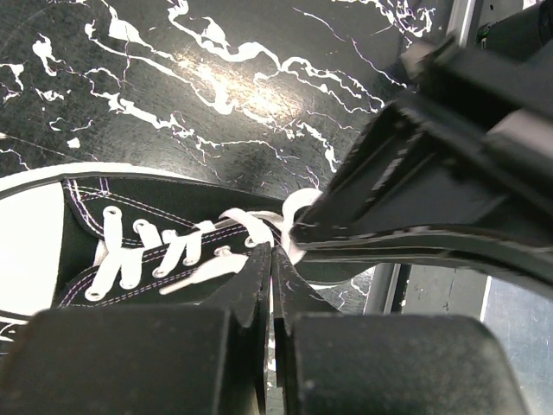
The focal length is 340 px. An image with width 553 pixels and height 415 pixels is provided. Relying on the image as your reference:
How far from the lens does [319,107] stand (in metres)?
0.284

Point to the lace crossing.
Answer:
(246, 226)

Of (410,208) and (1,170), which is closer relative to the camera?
(410,208)

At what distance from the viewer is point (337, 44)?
0.292 metres

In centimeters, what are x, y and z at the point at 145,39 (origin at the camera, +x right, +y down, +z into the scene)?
(-8.8, -11.4, 22.2)

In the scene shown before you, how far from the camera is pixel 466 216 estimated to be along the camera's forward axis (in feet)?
0.370

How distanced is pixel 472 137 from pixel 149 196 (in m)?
0.162

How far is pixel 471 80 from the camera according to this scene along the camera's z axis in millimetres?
112

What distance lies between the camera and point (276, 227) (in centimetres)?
17.8

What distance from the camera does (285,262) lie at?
119 millimetres

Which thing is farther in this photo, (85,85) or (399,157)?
(85,85)

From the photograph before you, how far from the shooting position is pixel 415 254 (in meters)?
0.142

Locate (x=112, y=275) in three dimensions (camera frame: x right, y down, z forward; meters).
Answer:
(-0.081, 0.032, 0.165)

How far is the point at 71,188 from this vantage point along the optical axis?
0.173m

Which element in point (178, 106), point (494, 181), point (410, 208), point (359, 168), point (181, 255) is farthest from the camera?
point (178, 106)

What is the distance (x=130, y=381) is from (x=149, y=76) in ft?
0.758

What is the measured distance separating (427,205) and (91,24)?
22.2 centimetres

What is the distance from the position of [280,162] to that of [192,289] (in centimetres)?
12.1
